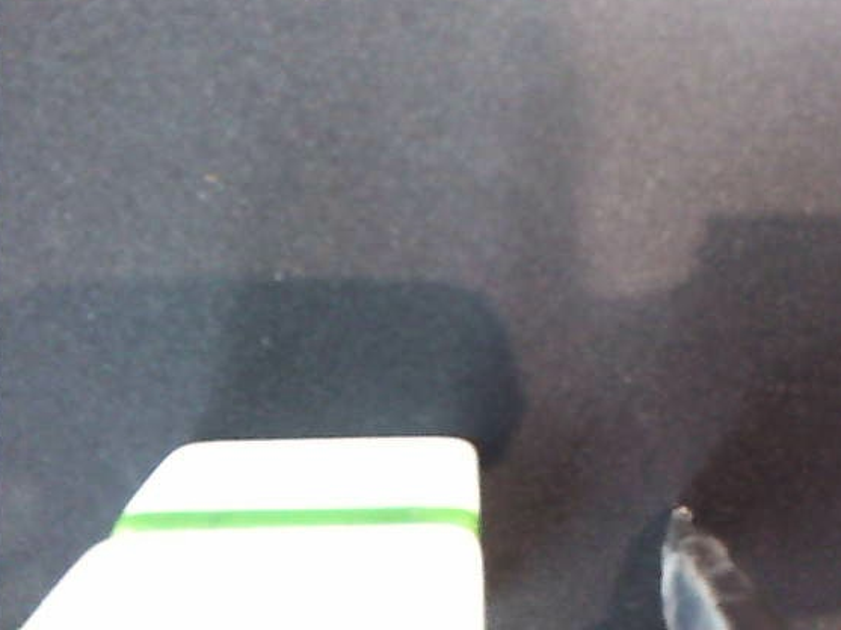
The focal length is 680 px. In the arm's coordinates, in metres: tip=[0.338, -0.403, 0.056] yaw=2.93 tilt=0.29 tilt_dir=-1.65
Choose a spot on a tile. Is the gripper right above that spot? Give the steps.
Tile: at (293, 540)
Where the gripper would land: (429, 501)
Gap right in the image ~ -0.011 m
Gap up in the image ~ 0.014 m, ignoring height (the point only appears below the landing spot because of the viewpoint)
Image right, in the arm's axes = (cos(yaw), sin(yaw)) = (cos(2.93), sin(2.93)) = (-0.978, 0.210)
Image up, in the arm's axes = (-sin(yaw), cos(yaw)) = (-0.210, -0.978)
Move = gap right * image right + gap up * image up = -0.011 * (-0.978, 0.210) + 0.014 * (-0.210, -0.978) = (0.008, -0.016) m
Target = tip + move = (0.338, -0.403) + (0.008, -0.016) = (0.346, -0.419) m
Length of the move = sqrt(0.008**2 + (-0.016)**2) = 0.018 m
Lined up (within 0.02 m)? 0.018 < 0.02, so yes
